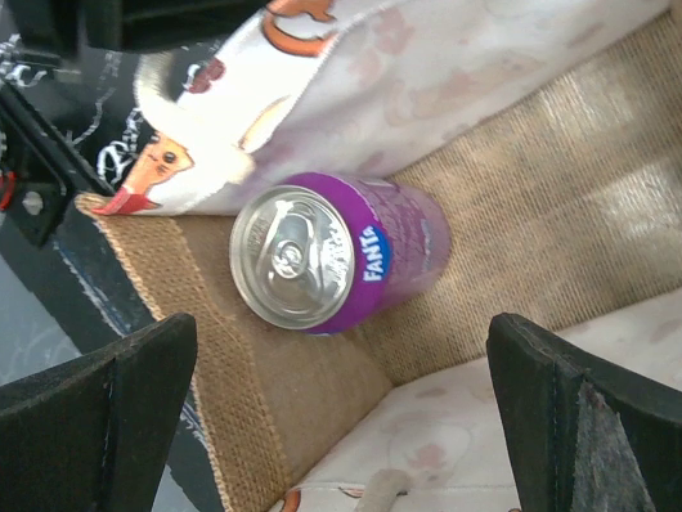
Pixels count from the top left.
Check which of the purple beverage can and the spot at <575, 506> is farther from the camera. the purple beverage can
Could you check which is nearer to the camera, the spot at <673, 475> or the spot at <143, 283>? the spot at <673, 475>
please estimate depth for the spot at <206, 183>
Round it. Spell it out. nineteen centimetres
